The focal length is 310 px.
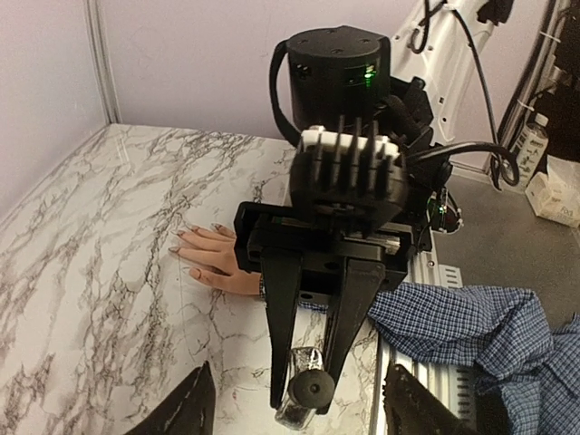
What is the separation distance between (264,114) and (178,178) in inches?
10.27

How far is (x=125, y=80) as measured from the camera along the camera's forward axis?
2.169 ft

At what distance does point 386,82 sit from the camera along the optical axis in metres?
0.182

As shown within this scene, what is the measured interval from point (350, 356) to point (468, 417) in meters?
0.166

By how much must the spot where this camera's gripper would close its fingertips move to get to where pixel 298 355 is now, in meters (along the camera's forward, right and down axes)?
(0.040, 0.000, 0.008)

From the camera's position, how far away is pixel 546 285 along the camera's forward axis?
408mm

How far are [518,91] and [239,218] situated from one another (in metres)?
0.664

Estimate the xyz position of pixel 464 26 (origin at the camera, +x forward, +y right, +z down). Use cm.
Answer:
(22.4, 16.4, -19.1)

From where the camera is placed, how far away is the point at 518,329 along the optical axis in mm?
268

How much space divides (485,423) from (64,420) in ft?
1.583

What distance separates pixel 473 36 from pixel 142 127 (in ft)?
2.361

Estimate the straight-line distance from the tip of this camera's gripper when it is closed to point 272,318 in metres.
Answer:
0.048

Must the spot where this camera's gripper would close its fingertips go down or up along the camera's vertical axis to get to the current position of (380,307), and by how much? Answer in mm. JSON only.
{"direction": "down", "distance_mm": 39}

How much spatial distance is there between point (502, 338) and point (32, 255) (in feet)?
2.257

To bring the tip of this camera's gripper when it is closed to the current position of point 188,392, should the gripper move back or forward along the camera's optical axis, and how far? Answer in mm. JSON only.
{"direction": "back", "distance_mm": 20}

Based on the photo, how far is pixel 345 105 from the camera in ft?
0.552

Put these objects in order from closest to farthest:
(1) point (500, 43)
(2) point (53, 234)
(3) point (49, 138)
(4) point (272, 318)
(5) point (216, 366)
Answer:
1. (4) point (272, 318)
2. (5) point (216, 366)
3. (2) point (53, 234)
4. (1) point (500, 43)
5. (3) point (49, 138)

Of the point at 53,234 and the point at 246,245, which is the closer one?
the point at 246,245

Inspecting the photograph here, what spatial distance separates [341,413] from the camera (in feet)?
0.903

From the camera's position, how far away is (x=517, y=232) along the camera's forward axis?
1.632 ft

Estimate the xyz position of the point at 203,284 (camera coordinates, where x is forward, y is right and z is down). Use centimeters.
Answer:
(38.0, -11.9, 7.8)

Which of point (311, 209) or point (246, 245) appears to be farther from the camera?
point (246, 245)

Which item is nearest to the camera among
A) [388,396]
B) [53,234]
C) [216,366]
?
[388,396]

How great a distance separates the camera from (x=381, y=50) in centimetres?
15.6

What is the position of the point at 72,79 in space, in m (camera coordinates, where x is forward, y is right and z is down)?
(0.547, -0.540, -0.349)

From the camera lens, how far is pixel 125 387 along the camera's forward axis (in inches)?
10.64

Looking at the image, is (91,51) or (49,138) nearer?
(49,138)
